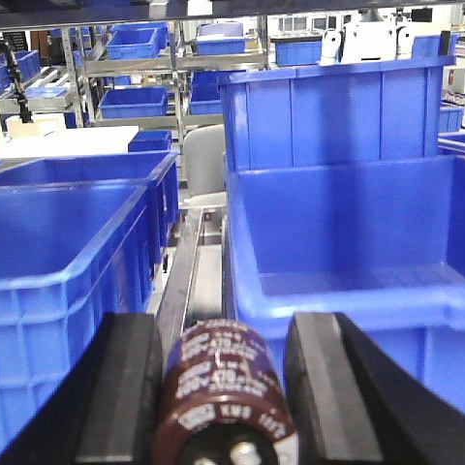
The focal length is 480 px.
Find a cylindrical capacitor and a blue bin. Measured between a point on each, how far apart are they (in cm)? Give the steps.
Cylindrical capacitor: pixel (226, 374), depth ≈ 10.3 cm
Blue bin: pixel (348, 224), depth ≈ 69.8 cm
Gap in the image plane ≈ 18.5 cm
Depth gap = 69.8 - 10.3 = 59.5 cm
Distance = sqrt(gap in the image plane^2 + depth gap^2) = sqrt(18.5^2 + 59.5^2) = 62.3 cm
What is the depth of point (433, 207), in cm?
68.9
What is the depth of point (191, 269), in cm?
79.9
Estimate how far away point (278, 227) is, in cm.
70.1
